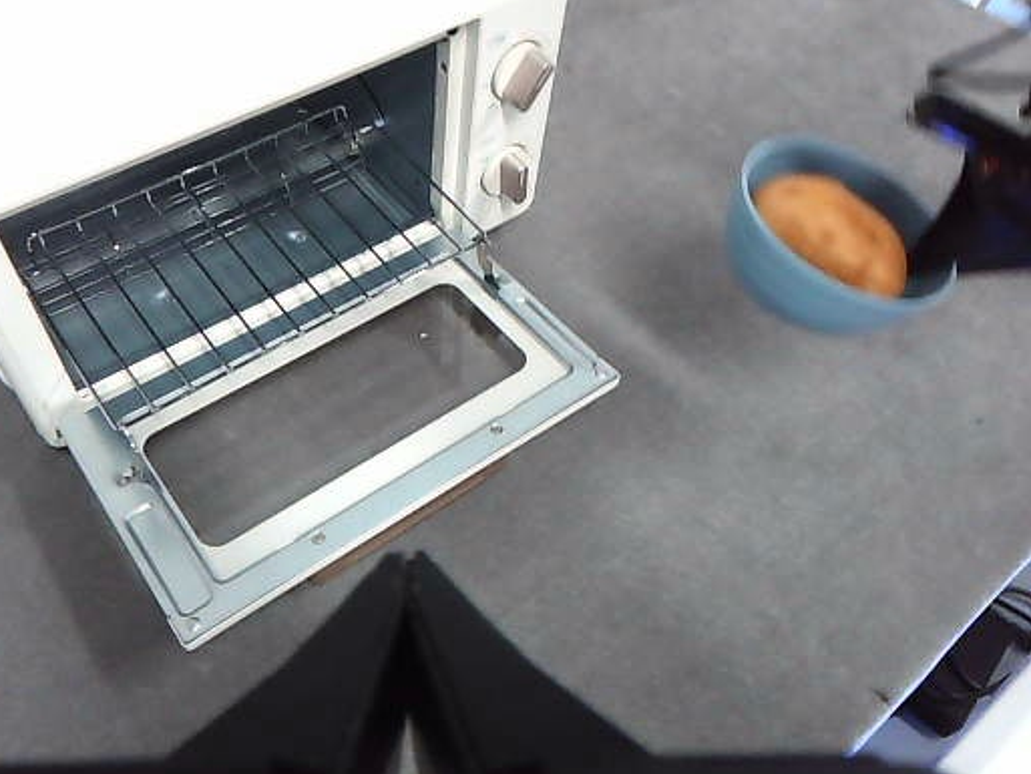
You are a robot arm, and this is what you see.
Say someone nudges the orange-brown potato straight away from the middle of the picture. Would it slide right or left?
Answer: right
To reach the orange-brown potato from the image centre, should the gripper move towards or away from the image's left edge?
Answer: away from
